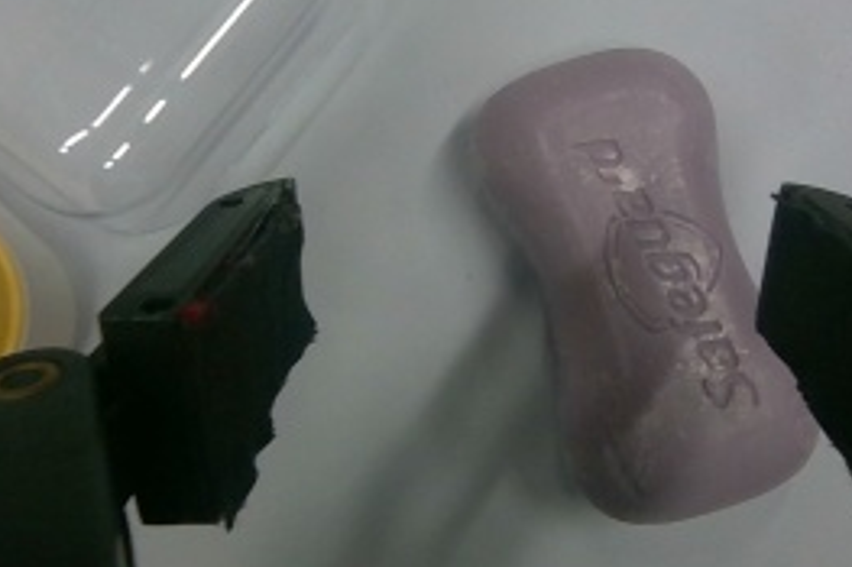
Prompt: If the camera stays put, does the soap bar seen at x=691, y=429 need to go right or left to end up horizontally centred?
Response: Left

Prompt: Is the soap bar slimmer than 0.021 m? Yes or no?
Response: No

